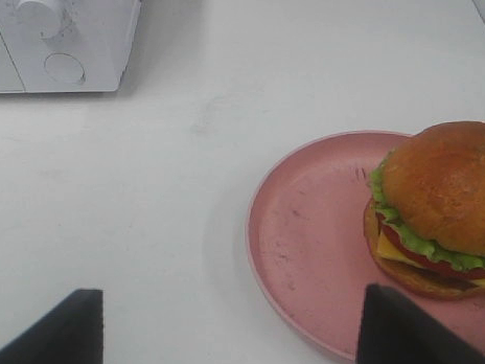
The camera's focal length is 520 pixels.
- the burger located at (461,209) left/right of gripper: right
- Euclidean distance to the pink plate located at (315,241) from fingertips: 29.4 cm
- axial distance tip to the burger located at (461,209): 18.0 cm
